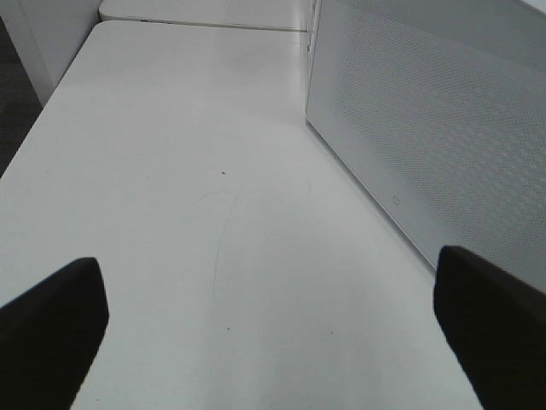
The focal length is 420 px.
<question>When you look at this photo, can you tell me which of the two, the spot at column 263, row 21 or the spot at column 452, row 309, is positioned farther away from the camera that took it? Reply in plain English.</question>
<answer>Looks like the spot at column 263, row 21.</answer>
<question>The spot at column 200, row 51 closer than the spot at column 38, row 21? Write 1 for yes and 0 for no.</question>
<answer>0</answer>
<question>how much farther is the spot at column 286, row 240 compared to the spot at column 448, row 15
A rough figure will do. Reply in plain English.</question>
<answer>13 centimetres behind.</answer>
